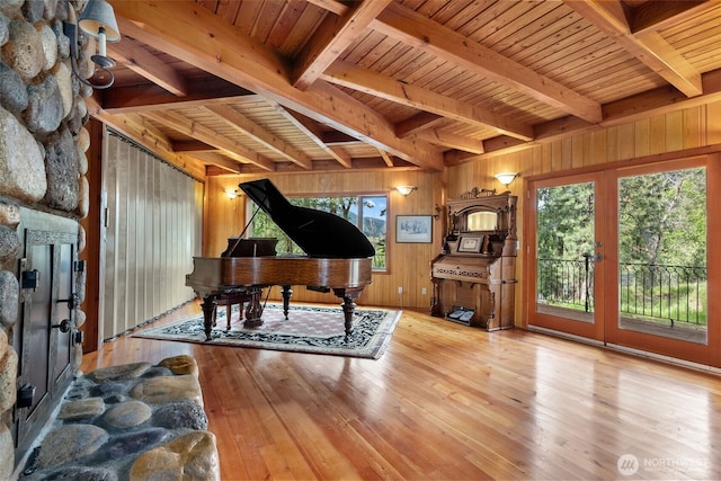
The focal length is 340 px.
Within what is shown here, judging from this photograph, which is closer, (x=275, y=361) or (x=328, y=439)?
(x=328, y=439)

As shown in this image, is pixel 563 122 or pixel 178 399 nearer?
pixel 178 399

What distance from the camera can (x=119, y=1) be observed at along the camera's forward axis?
1897 millimetres

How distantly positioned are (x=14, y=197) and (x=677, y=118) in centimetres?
475

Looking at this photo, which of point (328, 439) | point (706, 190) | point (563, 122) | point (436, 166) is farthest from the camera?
point (436, 166)

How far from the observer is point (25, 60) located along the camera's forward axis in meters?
1.02

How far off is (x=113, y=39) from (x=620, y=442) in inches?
127

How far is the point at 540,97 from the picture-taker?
3100 millimetres

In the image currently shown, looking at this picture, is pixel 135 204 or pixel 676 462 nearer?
pixel 676 462

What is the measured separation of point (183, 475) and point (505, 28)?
298 centimetres

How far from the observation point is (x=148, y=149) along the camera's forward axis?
4508mm

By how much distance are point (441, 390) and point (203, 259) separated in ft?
8.53

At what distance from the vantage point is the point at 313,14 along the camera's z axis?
7.33 ft

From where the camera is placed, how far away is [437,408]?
89.9 inches

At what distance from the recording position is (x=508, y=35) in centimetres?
245

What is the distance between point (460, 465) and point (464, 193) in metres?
4.14

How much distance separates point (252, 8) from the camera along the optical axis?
2.20 m

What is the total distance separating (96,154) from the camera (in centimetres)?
345

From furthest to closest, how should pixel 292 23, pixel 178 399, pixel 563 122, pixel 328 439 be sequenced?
pixel 563 122 → pixel 292 23 → pixel 328 439 → pixel 178 399

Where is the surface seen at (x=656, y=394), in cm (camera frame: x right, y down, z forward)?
(217, 113, 253)

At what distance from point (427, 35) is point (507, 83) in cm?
94

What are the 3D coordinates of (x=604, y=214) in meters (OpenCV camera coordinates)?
(2.71, -0.29, 3.83)

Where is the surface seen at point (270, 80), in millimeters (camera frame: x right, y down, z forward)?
(-690, -1233, 2656)
